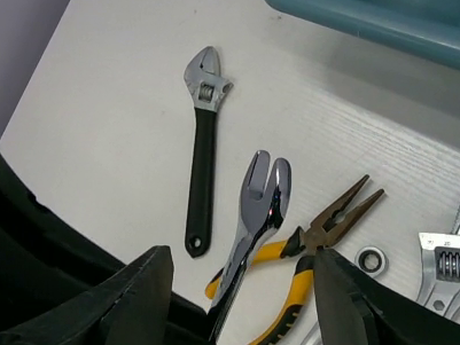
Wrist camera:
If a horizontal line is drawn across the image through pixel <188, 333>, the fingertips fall above it.
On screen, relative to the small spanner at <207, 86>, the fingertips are lower.
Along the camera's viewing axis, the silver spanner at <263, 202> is 13.8 centimetres out.
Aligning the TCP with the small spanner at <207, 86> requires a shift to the left.
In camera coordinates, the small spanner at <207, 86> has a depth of 40.9 centimetres.
